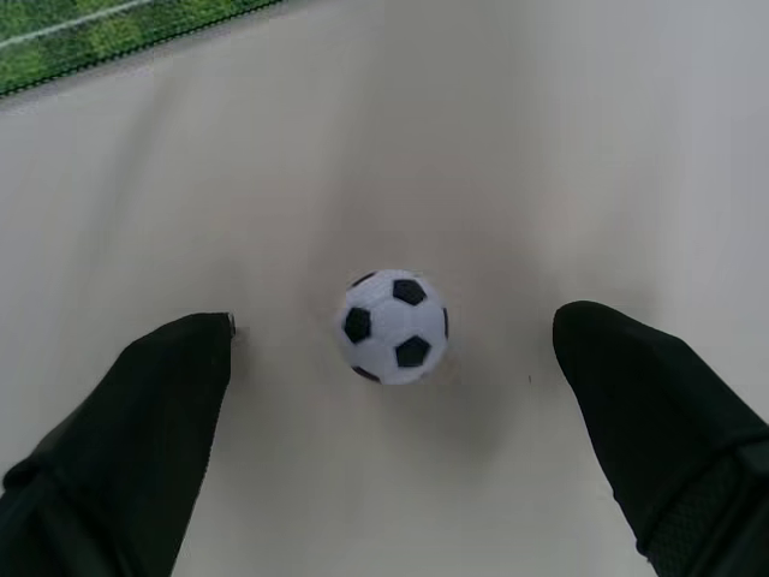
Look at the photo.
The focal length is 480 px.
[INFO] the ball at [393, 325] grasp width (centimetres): 2
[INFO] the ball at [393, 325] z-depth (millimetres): 93
